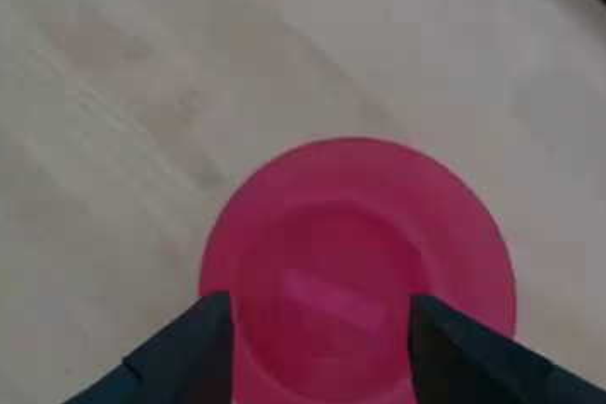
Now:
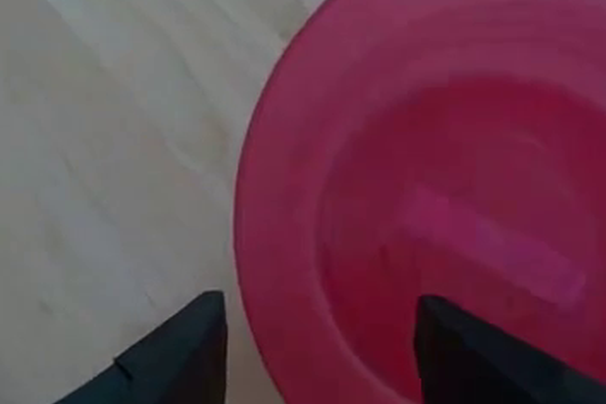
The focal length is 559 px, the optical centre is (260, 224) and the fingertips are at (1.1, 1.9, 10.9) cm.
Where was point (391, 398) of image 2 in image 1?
[293, 396]
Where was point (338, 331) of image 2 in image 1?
[252, 357]
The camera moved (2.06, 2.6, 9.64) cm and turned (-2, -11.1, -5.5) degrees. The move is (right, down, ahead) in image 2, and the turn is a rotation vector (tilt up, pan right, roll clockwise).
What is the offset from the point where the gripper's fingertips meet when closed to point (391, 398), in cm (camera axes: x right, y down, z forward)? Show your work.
In image 1: (293, 396)
Lens distortion: small, but the point shifts too little to triangulate reliably
Depth by eye ≈ 12.9 cm
Right of the camera = (x - centre x) * depth / focal length = (391 - 260) * 12.9 / 559 = 3.0 cm
Down from the camera = (y - centre y) * depth / focal length = (398 - 224) * 12.9 / 559 = 4.0 cm
Offset = (right, down, depth) - fingertips = (3.0, 4.0, 12.9) - (1.1, 1.9, 10.9) = (1.9, 2.1, 2.0) cm
If I closed now, would that point be between the fingertips? no
